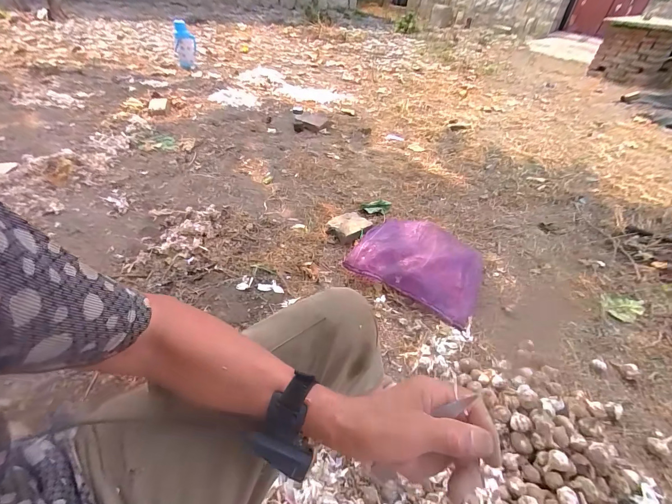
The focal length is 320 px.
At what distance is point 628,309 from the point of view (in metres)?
1.131

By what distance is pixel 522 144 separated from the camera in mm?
2266

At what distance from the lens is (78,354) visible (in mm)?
245

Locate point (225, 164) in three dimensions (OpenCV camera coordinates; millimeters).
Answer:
(-592, -468, 1710)

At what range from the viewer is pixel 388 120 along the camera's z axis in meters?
2.342

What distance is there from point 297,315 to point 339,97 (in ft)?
8.388

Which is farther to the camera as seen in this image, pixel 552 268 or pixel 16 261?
pixel 552 268

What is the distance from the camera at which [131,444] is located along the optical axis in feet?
1.096

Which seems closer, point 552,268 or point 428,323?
point 428,323

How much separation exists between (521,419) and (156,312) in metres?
0.828

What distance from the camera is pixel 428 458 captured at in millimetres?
285

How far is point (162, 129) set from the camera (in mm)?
1985

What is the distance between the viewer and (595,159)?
2144 millimetres

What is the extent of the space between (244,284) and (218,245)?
0.253 metres

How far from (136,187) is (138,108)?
3.328ft

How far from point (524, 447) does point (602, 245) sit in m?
1.088

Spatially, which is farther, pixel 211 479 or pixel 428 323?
pixel 428 323

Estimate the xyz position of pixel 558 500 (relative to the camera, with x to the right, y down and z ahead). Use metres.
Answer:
(0.458, 0.511, 0.655)

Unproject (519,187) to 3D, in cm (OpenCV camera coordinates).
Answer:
(100.2, -35.3, 173.7)

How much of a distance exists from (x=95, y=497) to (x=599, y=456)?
3.008ft

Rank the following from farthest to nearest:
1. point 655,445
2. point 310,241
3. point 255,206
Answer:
1. point 255,206
2. point 310,241
3. point 655,445

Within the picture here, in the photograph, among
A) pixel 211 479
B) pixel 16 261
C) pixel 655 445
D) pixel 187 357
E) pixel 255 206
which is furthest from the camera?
pixel 255 206

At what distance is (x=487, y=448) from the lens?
0.254 meters
